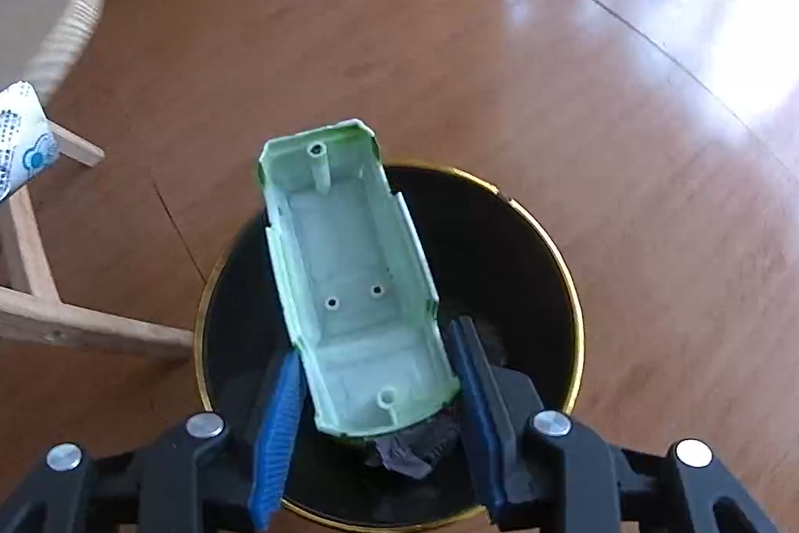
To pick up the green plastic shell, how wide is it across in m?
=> 0.035 meters
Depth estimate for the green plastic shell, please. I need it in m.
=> 0.111 meters
